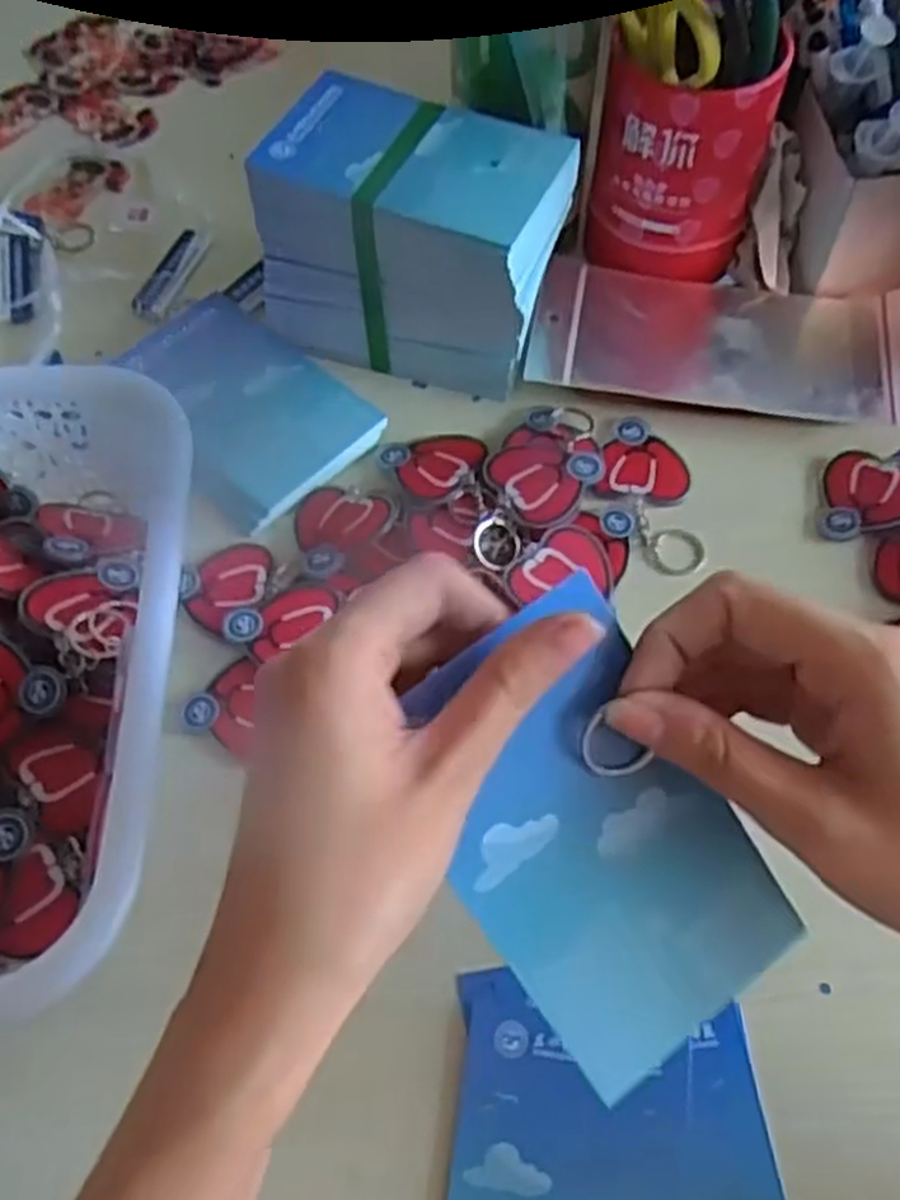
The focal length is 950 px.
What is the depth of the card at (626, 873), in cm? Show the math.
Edges: (464, 650), (698, 1032)
True span ≈ 12.7 cm
Span in the image = √((698 − 464)² + (1032 − 650)²) = 448 px
Depth = focal length × true span ÷ span in the image = 950 × 12.7 ÷ 448 = 26.9 cm
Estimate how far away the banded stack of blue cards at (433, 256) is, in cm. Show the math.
Edges: (246, 163), (554, 250)
True span ≈ 16.3 cm
Span in the image = √((554 − 246)² + (250 − 163)²) = 320 px
Depth = focal length × true span ÷ span in the image = 950 × 16.3 ÷ 320 = 48.4 cm
